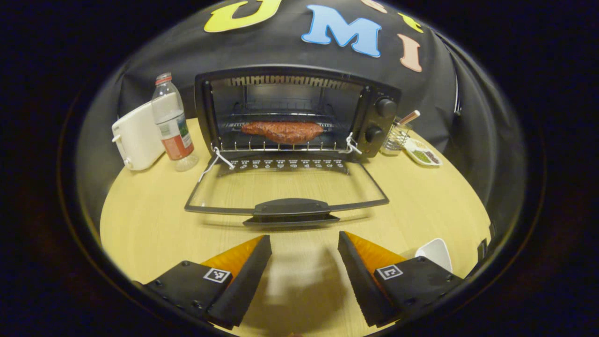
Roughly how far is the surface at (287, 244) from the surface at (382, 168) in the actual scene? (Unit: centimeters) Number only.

27.8

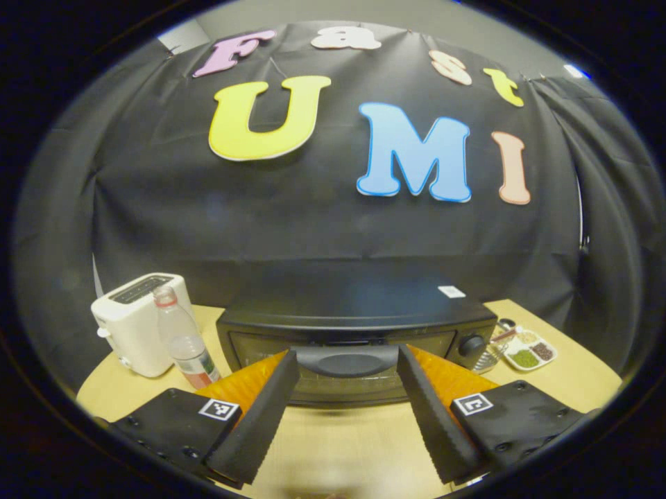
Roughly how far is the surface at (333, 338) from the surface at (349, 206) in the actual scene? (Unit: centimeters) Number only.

43.1

